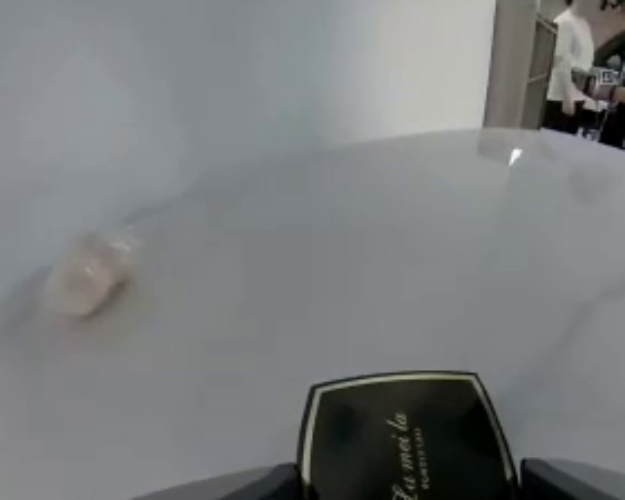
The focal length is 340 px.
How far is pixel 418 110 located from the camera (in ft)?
2.24

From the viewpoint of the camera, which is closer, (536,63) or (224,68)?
(224,68)

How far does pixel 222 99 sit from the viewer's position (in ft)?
1.19

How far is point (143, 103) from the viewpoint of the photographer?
30.0 cm

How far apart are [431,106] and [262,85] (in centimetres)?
48.7

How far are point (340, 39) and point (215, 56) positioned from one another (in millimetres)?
196

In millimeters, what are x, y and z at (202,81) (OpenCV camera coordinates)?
(-115, -168, 338)

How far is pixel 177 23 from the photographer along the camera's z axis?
0.30 metres

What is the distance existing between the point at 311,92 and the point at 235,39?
129 millimetres

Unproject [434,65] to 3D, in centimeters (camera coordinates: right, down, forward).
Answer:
(24.2, -41.4, 67.2)

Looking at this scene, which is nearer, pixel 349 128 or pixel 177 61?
pixel 177 61

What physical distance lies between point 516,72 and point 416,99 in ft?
1.75

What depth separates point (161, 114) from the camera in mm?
317

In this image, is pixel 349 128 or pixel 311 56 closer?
pixel 311 56

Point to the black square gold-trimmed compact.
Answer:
(405, 465)

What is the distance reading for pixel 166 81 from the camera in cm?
31.0

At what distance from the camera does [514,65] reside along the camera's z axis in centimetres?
88.3

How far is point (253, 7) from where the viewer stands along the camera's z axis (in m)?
0.35
